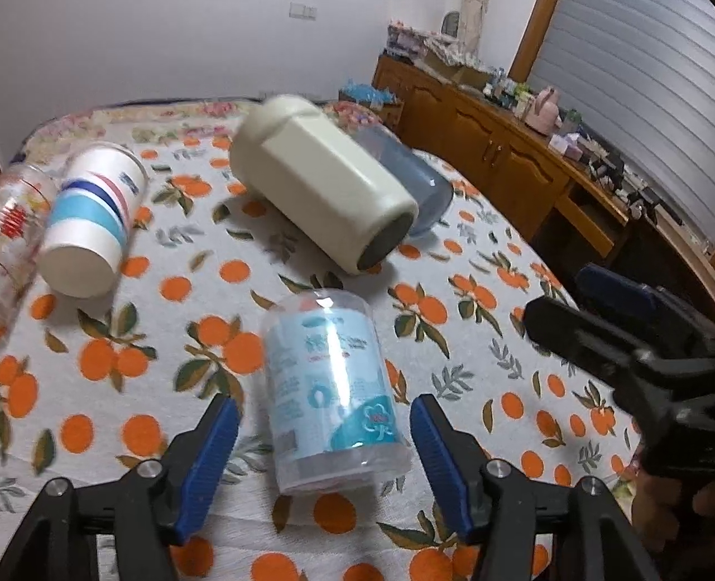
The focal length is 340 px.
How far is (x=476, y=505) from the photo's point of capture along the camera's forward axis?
0.214ft

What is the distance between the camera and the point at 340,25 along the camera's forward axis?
66.29 inches

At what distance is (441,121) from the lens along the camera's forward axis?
163.1cm

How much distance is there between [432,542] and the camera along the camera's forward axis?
0.136 meters

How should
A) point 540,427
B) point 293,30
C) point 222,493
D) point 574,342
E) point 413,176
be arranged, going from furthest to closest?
1. point 293,30
2. point 413,176
3. point 540,427
4. point 222,493
5. point 574,342

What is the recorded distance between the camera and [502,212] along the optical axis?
144.7 cm

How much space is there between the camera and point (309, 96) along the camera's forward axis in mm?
2014

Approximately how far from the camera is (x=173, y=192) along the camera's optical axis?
0.843 ft

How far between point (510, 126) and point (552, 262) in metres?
0.651

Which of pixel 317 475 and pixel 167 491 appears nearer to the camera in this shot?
pixel 167 491

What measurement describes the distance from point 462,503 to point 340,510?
0.093 metres

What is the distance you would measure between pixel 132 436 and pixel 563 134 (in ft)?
6.180

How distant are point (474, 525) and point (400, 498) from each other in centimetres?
10.4

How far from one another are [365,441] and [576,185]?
141.1cm

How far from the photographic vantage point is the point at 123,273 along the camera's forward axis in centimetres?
18.6

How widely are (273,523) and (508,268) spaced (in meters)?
0.311

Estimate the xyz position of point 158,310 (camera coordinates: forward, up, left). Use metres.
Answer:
(0.179, -0.010, 0.117)

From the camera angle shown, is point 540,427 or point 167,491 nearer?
point 167,491

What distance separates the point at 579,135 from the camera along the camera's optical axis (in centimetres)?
120.7

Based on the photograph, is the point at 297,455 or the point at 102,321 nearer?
the point at 297,455

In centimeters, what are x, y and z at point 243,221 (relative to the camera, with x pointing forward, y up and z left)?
(25.5, 5.5, 8.9)

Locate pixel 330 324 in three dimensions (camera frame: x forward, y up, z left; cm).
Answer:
(13.3, -1.3, 1.0)

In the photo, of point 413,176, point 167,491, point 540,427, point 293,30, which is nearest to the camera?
point 167,491
